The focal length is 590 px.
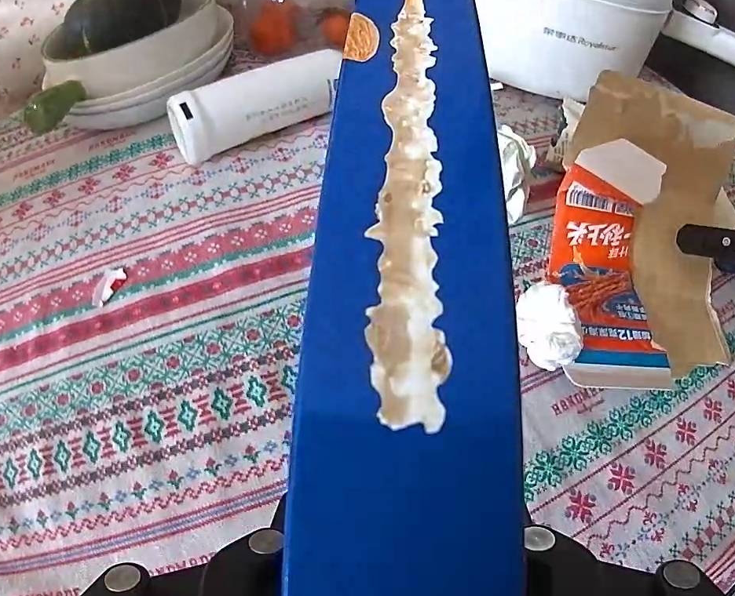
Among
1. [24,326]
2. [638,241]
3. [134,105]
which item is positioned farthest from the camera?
[134,105]

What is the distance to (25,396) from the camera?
0.21 meters

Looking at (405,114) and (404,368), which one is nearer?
(404,368)

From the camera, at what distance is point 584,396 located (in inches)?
9.24

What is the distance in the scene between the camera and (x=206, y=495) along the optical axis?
195 millimetres

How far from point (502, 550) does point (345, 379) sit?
3.3 centimetres

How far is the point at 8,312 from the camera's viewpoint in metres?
0.24

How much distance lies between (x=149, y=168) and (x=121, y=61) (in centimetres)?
8.4

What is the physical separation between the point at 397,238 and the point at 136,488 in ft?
0.60

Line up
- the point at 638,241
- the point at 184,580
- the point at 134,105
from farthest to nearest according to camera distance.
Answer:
the point at 134,105
the point at 638,241
the point at 184,580

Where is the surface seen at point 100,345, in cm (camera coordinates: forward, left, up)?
(23.2, 14.3, -2.3)

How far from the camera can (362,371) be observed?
0.07 m

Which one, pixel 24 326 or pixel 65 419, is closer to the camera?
pixel 65 419

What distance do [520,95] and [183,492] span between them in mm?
391

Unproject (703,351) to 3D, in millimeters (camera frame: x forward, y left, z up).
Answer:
(249, -207, -31)

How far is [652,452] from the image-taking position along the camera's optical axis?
0.712 ft

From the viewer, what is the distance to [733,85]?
1.502ft

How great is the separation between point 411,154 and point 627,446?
0.21m

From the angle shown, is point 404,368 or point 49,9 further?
point 49,9

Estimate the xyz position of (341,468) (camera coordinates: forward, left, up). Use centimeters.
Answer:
(6.4, 0.4, -2.3)

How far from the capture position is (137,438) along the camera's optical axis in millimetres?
206

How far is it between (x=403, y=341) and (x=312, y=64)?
0.987 feet

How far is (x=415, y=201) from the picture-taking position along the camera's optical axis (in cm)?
8.3
